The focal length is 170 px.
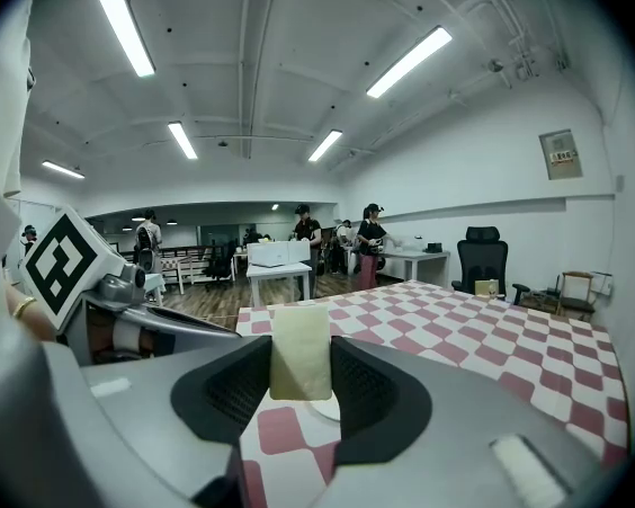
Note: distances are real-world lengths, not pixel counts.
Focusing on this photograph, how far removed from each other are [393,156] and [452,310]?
3656 millimetres

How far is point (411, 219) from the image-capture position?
121.97 inches

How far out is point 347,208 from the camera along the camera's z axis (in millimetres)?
4987

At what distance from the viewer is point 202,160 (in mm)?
3555

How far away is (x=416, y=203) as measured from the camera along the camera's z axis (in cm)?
292.6

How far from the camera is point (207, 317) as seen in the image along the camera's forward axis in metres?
2.078

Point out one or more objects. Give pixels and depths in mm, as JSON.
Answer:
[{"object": "food", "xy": [300, 350], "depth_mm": 101}]

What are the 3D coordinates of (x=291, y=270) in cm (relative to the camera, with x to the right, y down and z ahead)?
(-24.7, 15.8, 157.3)

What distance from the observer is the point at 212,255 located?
4030 mm

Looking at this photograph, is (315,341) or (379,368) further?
(315,341)

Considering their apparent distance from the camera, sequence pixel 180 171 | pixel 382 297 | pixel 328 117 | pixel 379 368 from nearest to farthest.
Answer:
pixel 379 368 → pixel 382 297 → pixel 328 117 → pixel 180 171

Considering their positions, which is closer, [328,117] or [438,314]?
[438,314]

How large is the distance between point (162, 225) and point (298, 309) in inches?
238.89

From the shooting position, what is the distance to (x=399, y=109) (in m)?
2.403

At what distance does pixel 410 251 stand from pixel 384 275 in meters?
1.421

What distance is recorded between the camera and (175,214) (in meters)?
4.073

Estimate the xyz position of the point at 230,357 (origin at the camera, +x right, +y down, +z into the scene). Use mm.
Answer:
(-41, 50, 67)

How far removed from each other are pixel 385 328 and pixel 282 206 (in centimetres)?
526.6
